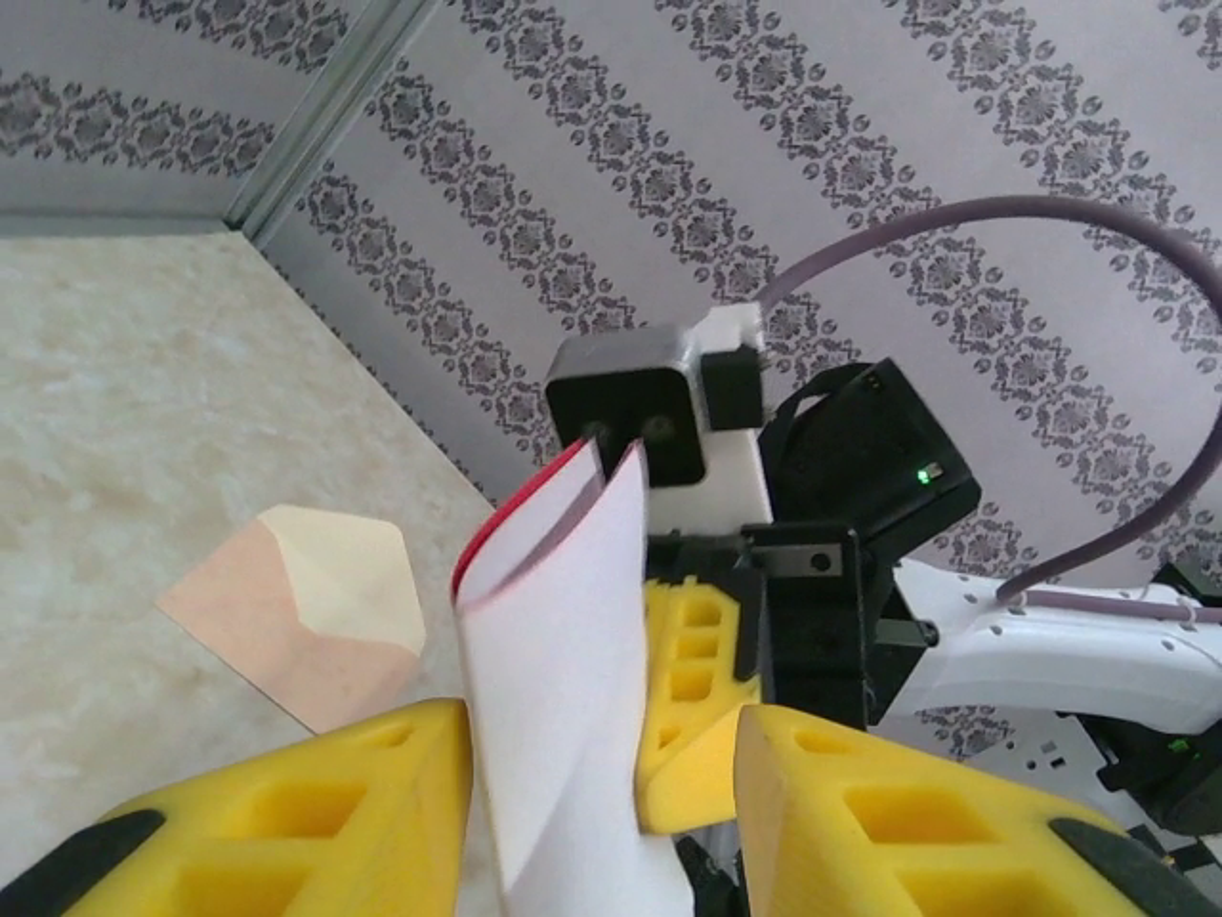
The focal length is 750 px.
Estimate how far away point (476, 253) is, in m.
0.79
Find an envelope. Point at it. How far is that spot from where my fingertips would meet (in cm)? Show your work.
Where the fingertips would meet: pixel (604, 739), depth ≈ 9.4 cm
Envelope: pixel (306, 610), depth ≈ 52.8 cm
Forward = object depth - fingertip depth = 52.8 - 9.4 = 43.4 cm
Right of the fingertips ≈ -20.6 cm
Down from the fingertips ≈ 6.8 cm
Total distance = √(forward² + right² + down²) = √(43.4² + (-20.6)² + 6.8²) = 48.5 cm
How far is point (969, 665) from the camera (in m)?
0.34
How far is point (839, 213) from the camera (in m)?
0.68
